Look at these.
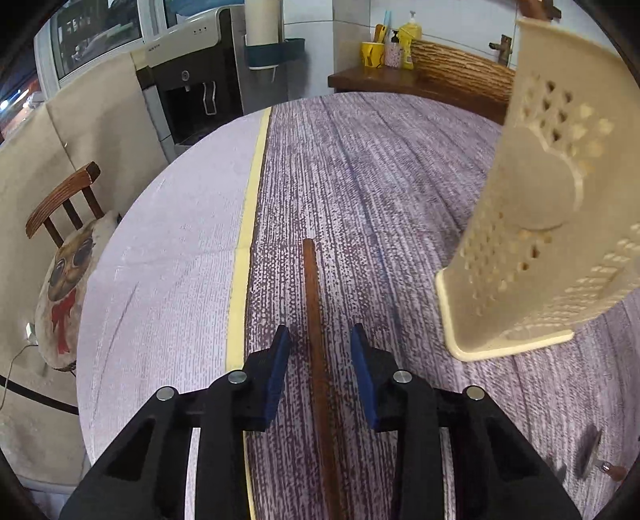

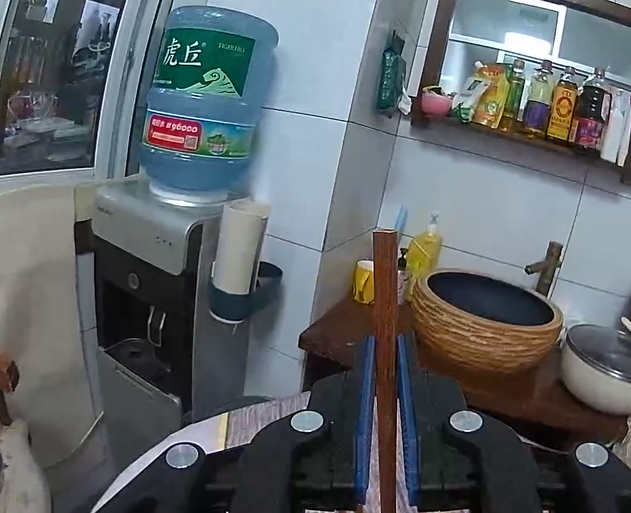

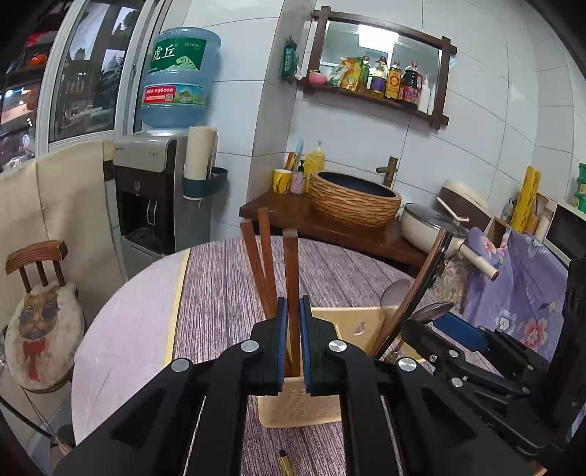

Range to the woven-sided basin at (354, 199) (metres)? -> 0.704m.
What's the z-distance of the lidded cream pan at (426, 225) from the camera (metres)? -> 0.654m.
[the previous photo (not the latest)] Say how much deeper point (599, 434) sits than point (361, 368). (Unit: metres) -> 0.550m.
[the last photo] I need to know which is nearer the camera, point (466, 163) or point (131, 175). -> Point (131, 175).
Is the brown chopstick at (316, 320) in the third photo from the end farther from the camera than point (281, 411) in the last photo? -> No.
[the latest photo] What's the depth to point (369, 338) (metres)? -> 0.216m.
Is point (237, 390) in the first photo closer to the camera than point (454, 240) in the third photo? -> Yes.
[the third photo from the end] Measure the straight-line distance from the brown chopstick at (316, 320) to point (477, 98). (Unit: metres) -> 0.705m.
